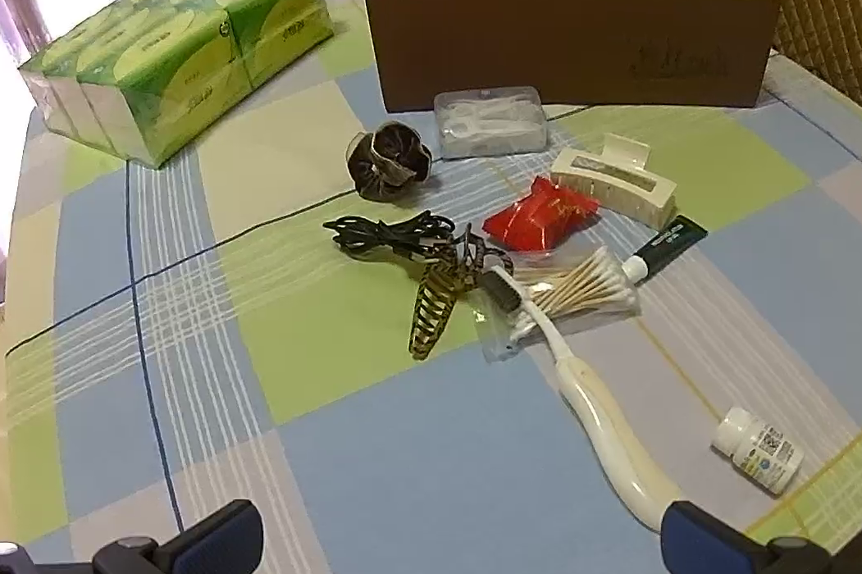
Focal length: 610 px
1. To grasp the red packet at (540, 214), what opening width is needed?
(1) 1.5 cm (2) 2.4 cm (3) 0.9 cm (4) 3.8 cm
(4)
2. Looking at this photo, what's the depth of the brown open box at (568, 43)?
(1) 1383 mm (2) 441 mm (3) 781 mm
(2)
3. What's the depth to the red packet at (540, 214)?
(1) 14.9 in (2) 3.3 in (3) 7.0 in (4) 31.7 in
(1)
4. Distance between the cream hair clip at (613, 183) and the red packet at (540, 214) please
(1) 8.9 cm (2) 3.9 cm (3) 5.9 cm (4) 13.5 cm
(3)
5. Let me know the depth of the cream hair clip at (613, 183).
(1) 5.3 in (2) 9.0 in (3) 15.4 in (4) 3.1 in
(3)
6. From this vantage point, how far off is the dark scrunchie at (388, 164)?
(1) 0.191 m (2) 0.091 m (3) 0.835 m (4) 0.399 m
(4)
